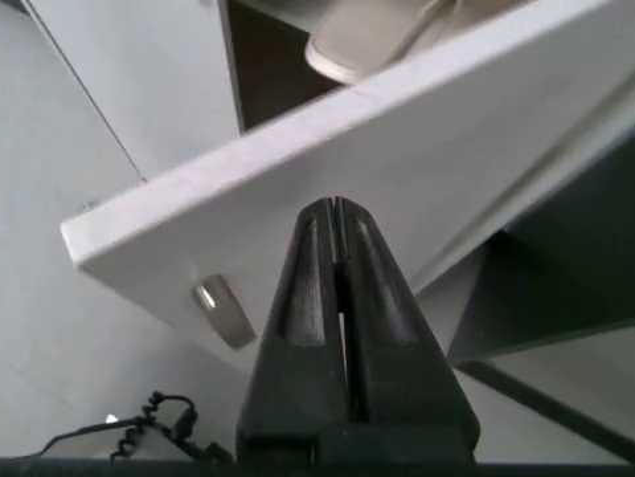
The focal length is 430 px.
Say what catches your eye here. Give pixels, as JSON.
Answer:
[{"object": "handle", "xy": [218, 308]}, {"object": "open door", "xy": [413, 133]}]

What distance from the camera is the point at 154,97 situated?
579 mm

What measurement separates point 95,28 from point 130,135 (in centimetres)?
28.1

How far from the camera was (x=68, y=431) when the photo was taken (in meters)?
0.85

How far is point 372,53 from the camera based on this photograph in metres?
0.37

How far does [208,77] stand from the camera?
0.46 m

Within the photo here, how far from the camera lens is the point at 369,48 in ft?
1.21

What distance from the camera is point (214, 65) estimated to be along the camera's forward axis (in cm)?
43.9

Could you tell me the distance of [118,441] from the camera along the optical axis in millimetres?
840

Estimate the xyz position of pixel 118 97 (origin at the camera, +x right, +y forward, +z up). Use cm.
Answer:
(-30.1, 64.0, 21.3)

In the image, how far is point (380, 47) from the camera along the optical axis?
36.9 centimetres

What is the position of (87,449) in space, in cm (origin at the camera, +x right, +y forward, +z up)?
(-44.4, 82.0, -40.9)
